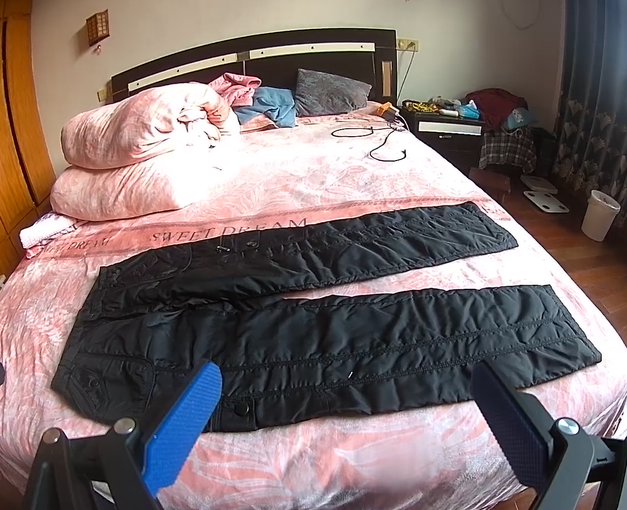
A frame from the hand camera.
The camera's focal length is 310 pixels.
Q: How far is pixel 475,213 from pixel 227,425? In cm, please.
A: 70.1
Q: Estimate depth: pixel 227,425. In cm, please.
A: 32.1
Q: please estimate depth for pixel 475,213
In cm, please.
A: 68.0
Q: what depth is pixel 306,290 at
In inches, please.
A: 20.1
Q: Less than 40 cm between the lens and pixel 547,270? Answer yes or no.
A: no
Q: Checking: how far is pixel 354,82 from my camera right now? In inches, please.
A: 65.8
